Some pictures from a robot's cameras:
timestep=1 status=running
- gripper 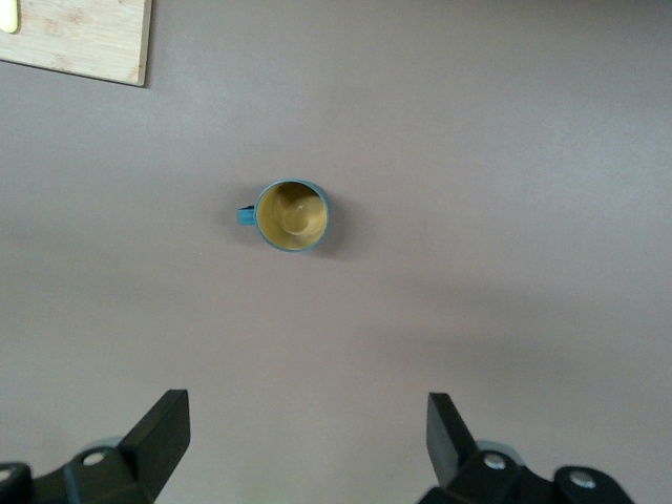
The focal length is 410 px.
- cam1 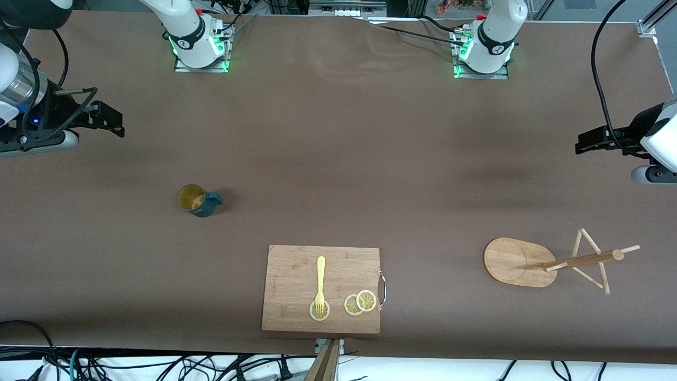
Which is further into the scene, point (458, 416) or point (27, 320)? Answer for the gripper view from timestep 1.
Point (27, 320)
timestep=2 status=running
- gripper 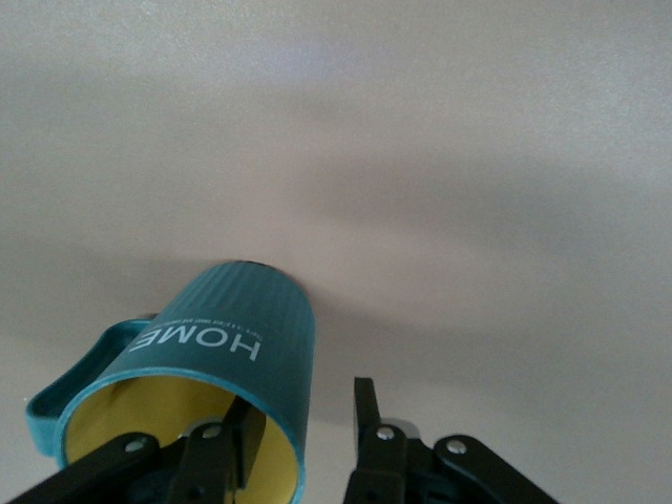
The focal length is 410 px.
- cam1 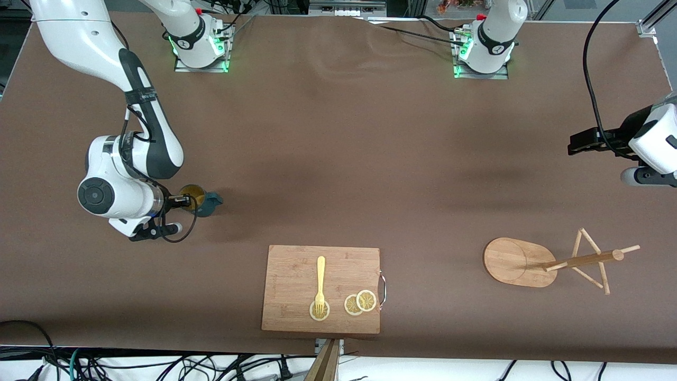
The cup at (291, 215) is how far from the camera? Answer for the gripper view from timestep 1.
~551 millimeters
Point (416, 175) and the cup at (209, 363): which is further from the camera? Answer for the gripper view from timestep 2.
Point (416, 175)
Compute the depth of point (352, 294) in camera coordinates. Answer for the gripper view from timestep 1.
~575 millimeters
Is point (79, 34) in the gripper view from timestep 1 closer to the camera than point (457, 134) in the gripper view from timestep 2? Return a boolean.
False
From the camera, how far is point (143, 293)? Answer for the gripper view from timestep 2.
~224 millimeters
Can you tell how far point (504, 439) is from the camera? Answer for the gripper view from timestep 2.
~256 millimeters
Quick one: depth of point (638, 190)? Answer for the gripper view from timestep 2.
~198 millimeters
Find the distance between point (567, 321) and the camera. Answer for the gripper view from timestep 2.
~225 millimeters
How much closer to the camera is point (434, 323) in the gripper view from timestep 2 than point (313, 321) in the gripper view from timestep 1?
358 millimeters
